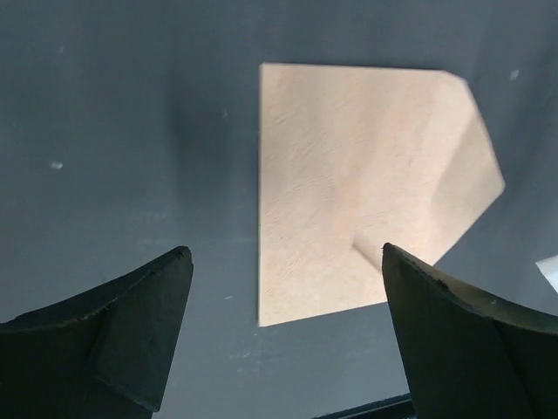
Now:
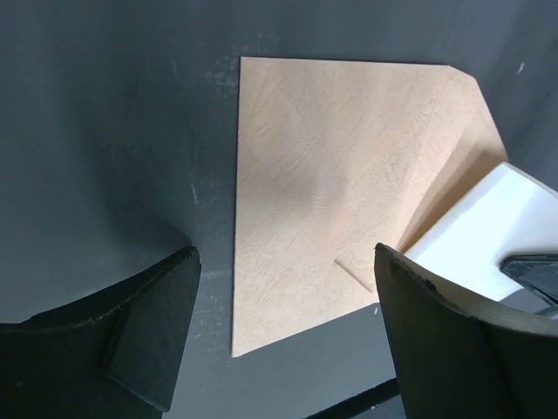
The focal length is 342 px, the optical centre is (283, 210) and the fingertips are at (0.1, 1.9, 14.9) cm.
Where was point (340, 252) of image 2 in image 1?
[354, 235]
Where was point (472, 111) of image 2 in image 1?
[466, 110]
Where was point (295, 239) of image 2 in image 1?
[312, 218]
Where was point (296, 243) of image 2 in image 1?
[314, 221]
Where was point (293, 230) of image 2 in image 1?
[310, 208]
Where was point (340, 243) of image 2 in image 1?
[354, 226]
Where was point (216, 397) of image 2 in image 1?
[245, 367]
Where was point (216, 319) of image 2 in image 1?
[243, 284]
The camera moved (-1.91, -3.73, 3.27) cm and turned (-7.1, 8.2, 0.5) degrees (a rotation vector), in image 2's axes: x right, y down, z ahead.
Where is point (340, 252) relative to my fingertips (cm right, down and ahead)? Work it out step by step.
In image 1: (354, 235)
Lens distortion: small
Without the rotation = (354, 235) rotated by (7.1, -8.2, -0.5) degrees = (304, 192)
Disparity in y = 192 − 252 = -60 px
Pixels from centre = 192 − 210 = -18 px
Depth = (focal length × move down − pixels from centre × move ahead) / disparity = (342 × (-3.73) − (-18) × 3.27) / (-60) = (-1275.66 − (-58.86)) / (-60) = -1216.8 / (-60) = 20.3 cm
Right of the camera = (x − centre x) × depth / focal length = (340 − 283) × 20.3 / 342 = 3.4 cm
Down from the camera = (y − centre y) × depth / focal length = (252 − 210) × 20.3 / 342 = 2.5 cm
Offset = (right, down, depth) − fingertips = (3.4, 2.5, 20.3) − (0.1, 1.9, 14.9) = (3.3, 0.6, 5.4) cm
Between the fingers? no
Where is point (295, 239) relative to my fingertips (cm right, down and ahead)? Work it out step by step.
In image 1: (312, 218)
Lens distortion: small
Without the rotation = (312, 218) rotated by (7.1, -8.2, -0.5) degrees = (263, 175)
Disparity in y = 175 − 239 = -64 px
Pixels from centre = 175 − 210 = -35 px
Depth = (focal length × move down − pixels from centre × move ahead) / disparity = (342 × (-3.73) − (-35) × 3.27) / (-64) = (-1275.66 − (-114.45)) / (-64) = -1161.21 / (-64) = 18.1 cm
Right of the camera = (x − centre x) × depth / focal length = (295 − 283) × 18.1 / 342 = 0.6 cm
Down from the camera = (y − centre y) × depth / focal length = (239 − 210) × 18.1 / 342 = 1.5 cm
Offset = (right, down, depth) − fingertips = (0.6, 1.5, 18.1) − (0.1, 1.9, 14.9) = (0.5, -0.4, 3.2) cm
Between the fingers? no
